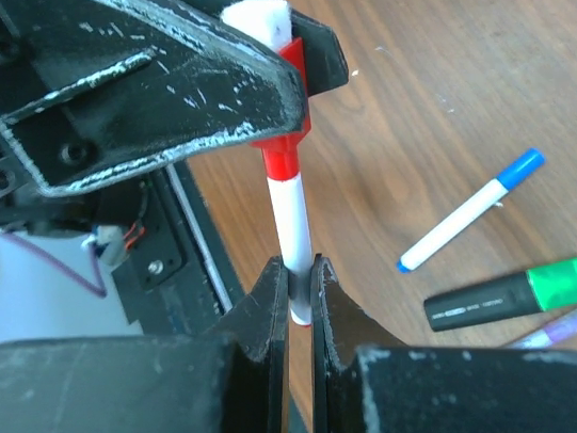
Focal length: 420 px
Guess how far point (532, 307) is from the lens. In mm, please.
approximately 256 mm
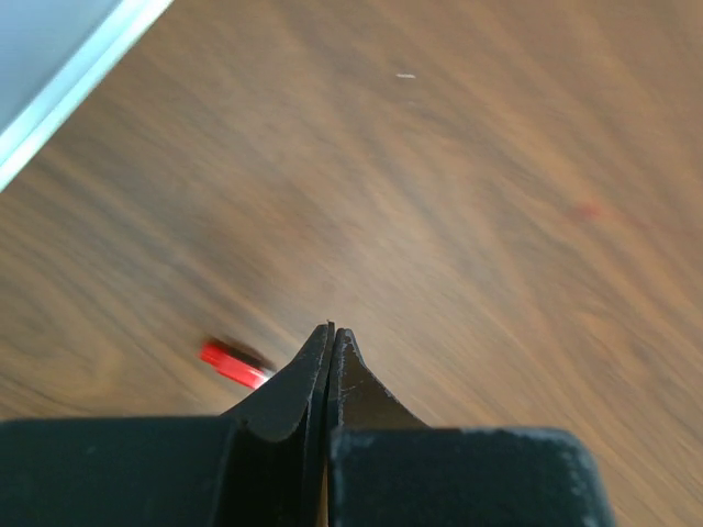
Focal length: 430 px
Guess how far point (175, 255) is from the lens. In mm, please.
approximately 216 mm
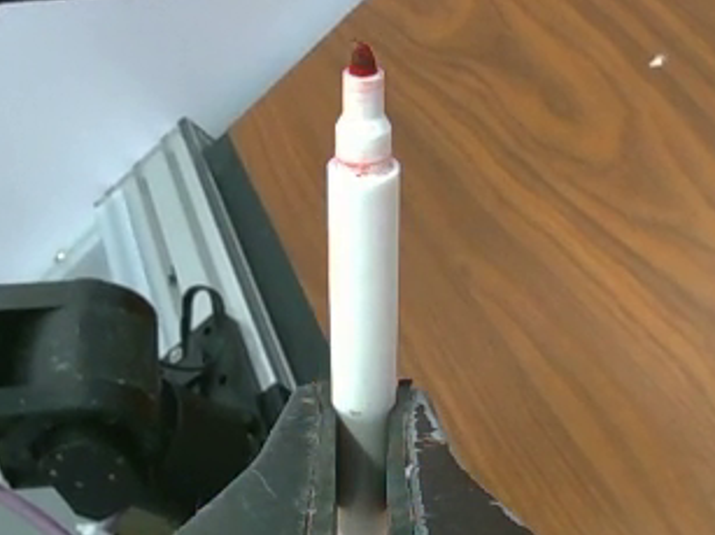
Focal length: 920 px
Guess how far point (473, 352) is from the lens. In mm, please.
approximately 425 mm
